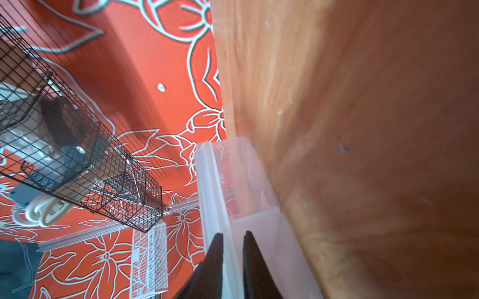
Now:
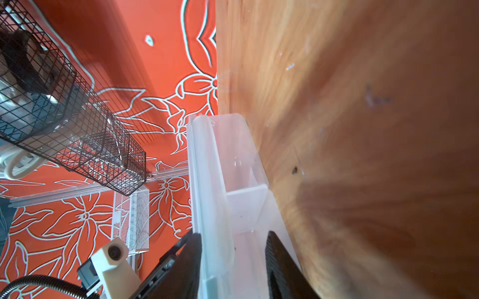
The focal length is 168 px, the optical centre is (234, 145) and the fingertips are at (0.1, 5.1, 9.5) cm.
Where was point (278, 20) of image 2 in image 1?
[266, 74]
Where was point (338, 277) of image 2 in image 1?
out of view
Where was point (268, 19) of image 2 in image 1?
[258, 72]
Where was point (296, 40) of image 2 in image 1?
[281, 92]
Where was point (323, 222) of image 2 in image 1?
[331, 253]
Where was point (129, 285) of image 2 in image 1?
out of view
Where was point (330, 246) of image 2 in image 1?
[340, 277]
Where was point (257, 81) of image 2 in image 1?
[256, 118]
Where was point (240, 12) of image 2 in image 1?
[236, 62]
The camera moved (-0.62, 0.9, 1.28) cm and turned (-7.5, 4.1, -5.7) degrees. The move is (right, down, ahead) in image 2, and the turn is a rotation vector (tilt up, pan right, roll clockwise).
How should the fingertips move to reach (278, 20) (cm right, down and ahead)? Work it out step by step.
In image 1: (266, 74)
Lens distortion: small
Corrected for the turn = (266, 74) rotated by (7.5, -4.1, 5.7) degrees = (264, 51)
Disparity in y = 51 - 20 = 31 px
Pixels from centre = 51 - 145 = -94 px
Depth = (focal length × move down - pixels from centre × move ahead) / disparity = (168 × 0.9 - (-94) × 1.28) / 31 = (151.2 - (-120.32)) / 31 = 271.52 / 31 = 8.8 cm
Right of the camera ≈ 2.3 cm
Down from the camera ≈ -6.1 cm
Offset = (right, down, depth) - fingertips = (2.3, -6.1, 8.8) - (0.1, 5.1, 9.5) = (2.2, -11.2, -0.7) cm
Between the fingers? no
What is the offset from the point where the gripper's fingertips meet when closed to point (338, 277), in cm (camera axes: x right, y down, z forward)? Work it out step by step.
In image 1: out of view, so can't triangulate
Estimated depth ≈ 7.8 cm
Right of the camera ≈ 4.9 cm
Down from the camera ≈ 5.7 cm
Offset = (right, down, depth) - fingertips = (4.9, 5.7, 7.8) - (0.1, 5.1, 9.5) = (4.8, 0.6, -1.7) cm
Between the fingers? maybe
